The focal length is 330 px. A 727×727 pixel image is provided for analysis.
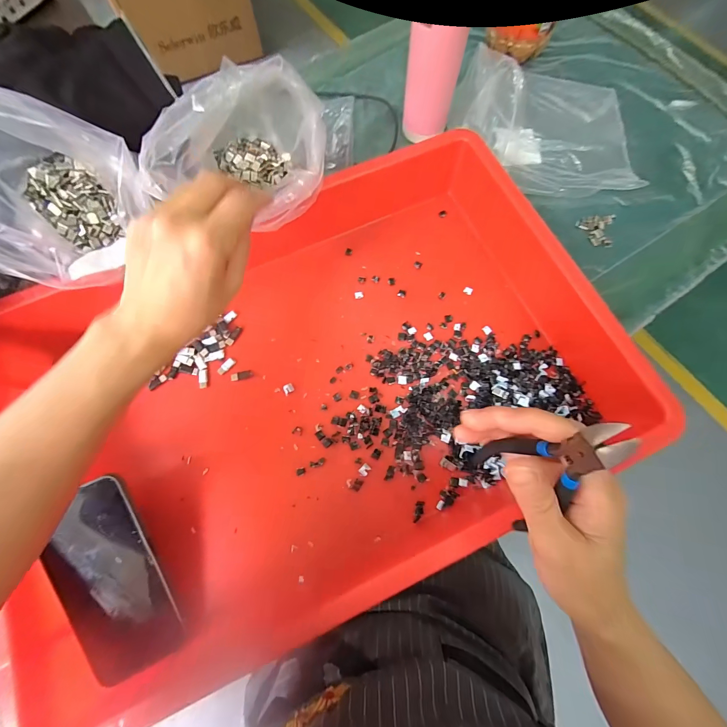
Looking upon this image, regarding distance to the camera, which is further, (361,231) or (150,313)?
(361,231)

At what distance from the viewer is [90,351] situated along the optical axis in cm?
20.3

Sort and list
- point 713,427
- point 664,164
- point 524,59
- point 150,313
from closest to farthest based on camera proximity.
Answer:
point 150,313 < point 664,164 < point 524,59 < point 713,427

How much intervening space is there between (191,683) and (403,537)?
19.5cm

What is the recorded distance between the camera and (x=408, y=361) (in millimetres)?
367

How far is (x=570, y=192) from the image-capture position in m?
0.424

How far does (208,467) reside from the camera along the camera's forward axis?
13.55 inches

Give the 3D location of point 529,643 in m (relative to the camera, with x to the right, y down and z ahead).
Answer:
(0.191, 0.322, 0.380)

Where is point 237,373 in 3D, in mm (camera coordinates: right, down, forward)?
(-139, 11, 365)

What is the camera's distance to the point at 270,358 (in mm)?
374

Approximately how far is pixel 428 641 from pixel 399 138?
609mm

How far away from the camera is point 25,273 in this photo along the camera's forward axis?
0.899ft

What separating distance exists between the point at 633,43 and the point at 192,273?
2.366ft

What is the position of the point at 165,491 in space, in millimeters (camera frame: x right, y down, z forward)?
(-201, 130, 336)

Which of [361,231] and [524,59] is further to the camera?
[524,59]

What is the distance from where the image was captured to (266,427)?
35.5cm

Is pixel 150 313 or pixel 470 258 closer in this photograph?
pixel 150 313

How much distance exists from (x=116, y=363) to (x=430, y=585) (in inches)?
16.37

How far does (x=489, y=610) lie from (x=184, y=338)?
444mm

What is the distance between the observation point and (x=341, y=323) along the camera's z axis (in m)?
0.386

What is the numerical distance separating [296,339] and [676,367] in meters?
1.316

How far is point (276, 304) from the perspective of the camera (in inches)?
15.44

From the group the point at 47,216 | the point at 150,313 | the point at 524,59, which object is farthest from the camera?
the point at 524,59
